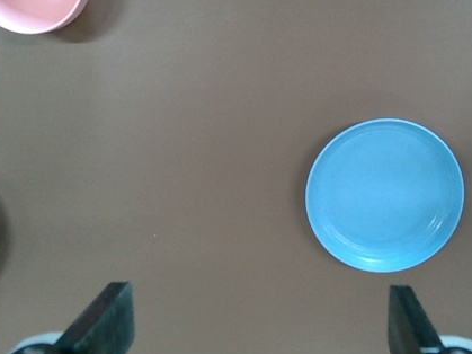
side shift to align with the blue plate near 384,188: right: 5.2 in
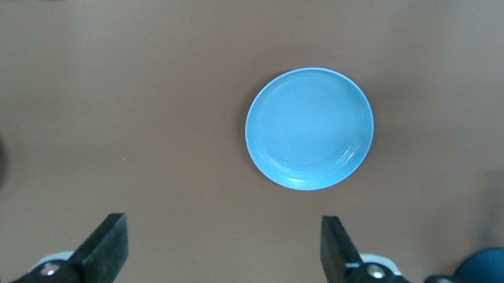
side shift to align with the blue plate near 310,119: right: 4.4 in
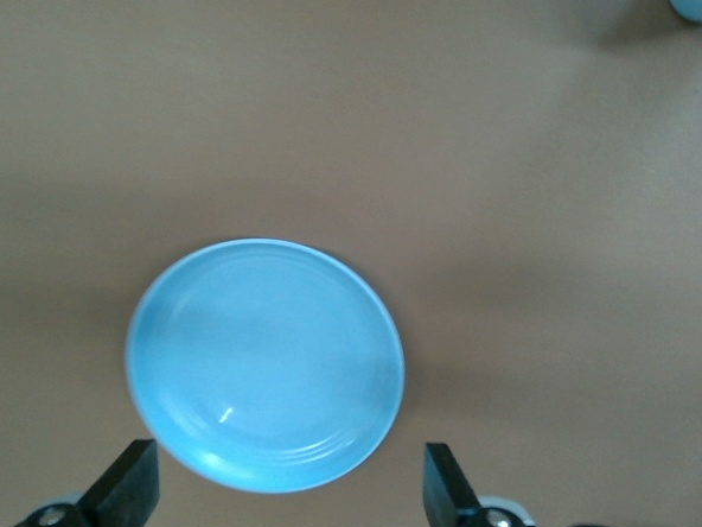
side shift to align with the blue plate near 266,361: left: 1.3 in
